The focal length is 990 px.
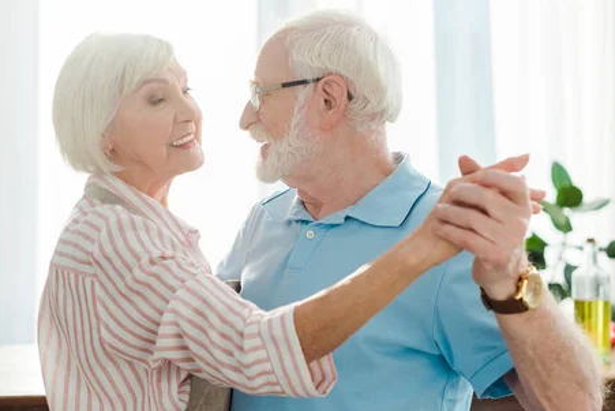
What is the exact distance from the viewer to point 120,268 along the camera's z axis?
1.26 m

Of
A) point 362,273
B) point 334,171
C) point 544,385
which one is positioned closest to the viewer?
point 362,273

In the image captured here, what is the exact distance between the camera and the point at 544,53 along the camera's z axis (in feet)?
15.2

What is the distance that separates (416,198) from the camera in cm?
163

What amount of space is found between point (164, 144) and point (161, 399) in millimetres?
377

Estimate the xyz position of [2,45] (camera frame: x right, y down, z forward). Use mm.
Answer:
(-1217, -636, 3916)

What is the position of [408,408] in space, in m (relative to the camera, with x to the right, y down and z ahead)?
(0.15, 0.31, 1.49)

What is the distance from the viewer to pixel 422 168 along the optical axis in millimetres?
4484

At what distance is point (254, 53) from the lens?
14.0 feet

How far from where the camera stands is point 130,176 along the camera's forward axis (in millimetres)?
1460

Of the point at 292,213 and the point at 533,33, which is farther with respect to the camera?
the point at 533,33

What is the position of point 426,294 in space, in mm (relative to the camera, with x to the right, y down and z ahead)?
(179, 134, 1499)

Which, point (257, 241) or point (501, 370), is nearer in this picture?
point (501, 370)

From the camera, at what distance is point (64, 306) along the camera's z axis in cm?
132

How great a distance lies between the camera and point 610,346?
2.62 m

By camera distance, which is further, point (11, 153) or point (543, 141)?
point (543, 141)

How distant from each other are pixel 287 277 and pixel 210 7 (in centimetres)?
279

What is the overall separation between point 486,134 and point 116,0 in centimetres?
177

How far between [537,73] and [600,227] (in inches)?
30.6

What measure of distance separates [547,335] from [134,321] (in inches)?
22.3

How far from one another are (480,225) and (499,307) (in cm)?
17

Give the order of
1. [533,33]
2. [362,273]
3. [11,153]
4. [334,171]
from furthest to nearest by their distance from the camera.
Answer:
1. [533,33]
2. [11,153]
3. [334,171]
4. [362,273]

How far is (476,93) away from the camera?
15.1 feet
